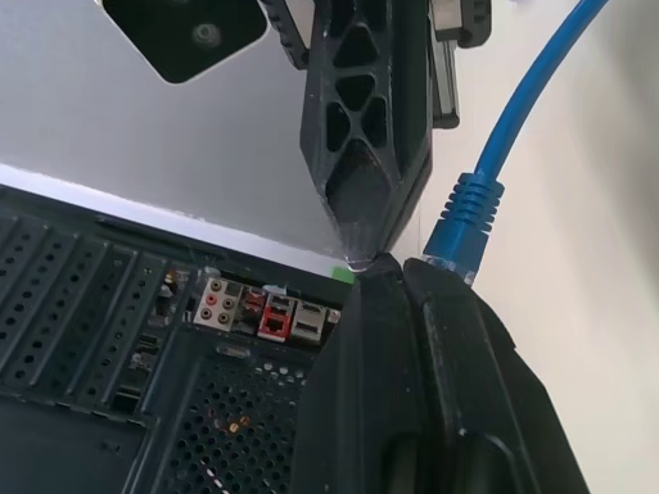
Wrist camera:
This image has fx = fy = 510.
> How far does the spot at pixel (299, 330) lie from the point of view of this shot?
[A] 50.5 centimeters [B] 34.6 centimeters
B
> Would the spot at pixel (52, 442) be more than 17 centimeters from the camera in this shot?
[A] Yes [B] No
A
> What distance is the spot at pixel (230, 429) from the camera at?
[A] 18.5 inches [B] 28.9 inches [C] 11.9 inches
C
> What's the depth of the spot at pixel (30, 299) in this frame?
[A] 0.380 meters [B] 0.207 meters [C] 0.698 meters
A
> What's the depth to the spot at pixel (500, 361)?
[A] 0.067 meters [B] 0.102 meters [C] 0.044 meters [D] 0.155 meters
A
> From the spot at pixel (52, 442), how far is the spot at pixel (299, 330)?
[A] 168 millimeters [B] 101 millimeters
A
